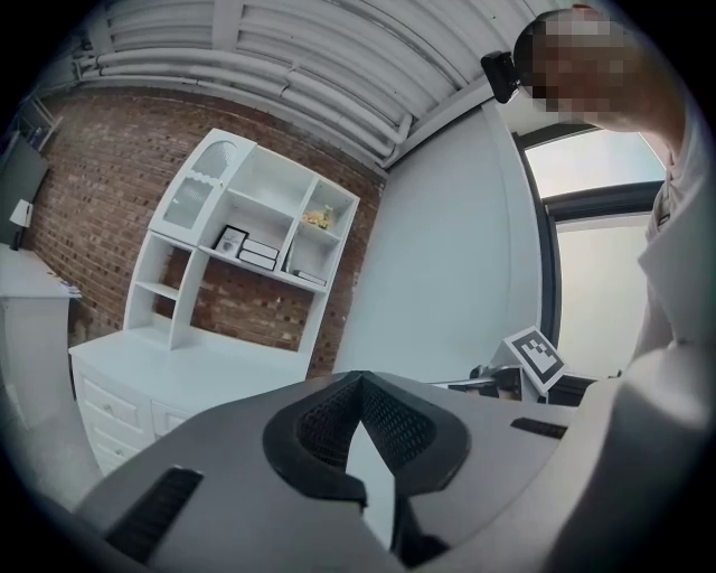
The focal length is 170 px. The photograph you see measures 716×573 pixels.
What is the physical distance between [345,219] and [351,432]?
1.081 meters

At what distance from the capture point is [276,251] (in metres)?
0.761

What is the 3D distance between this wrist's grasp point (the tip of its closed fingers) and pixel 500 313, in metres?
0.596

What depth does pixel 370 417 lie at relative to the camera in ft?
0.294

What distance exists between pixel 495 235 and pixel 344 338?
1.128 meters

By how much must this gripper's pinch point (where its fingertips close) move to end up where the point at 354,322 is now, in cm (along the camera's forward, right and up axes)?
(110.3, -3.9, -20.8)

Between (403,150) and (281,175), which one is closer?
(281,175)

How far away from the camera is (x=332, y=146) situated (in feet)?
4.149

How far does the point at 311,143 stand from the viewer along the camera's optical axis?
3.831 ft

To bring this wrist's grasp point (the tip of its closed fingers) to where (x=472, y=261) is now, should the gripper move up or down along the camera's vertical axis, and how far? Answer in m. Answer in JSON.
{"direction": "up", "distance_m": 0.160}

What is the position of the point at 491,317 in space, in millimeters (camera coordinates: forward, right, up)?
(495, 463, -105)

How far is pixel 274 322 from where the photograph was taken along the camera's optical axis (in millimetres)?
1047

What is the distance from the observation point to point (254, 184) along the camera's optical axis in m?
0.908

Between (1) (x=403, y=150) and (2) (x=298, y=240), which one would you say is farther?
(1) (x=403, y=150)

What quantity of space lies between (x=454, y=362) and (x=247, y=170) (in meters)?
1.424

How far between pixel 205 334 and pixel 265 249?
632 mm

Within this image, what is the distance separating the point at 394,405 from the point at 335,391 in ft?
0.102

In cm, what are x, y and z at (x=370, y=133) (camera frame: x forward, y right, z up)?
(108.6, 10.1, 123.6)

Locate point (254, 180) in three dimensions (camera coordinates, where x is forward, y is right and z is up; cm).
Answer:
(90.3, -68.2, 70.0)

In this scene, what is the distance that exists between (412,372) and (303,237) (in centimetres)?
99.9

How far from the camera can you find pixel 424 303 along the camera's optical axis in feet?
2.501

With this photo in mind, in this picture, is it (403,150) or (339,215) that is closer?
(339,215)

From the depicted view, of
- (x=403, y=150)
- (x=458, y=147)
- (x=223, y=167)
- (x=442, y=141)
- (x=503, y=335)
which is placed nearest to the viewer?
(x=503, y=335)

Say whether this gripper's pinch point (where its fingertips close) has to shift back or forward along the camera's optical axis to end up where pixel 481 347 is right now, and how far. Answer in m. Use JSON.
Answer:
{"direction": "forward", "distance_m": 0.380}

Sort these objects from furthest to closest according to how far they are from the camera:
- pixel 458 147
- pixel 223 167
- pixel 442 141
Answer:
pixel 442 141 > pixel 458 147 > pixel 223 167

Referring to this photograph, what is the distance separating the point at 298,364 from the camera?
980mm

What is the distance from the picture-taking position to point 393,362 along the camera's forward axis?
0.794 meters
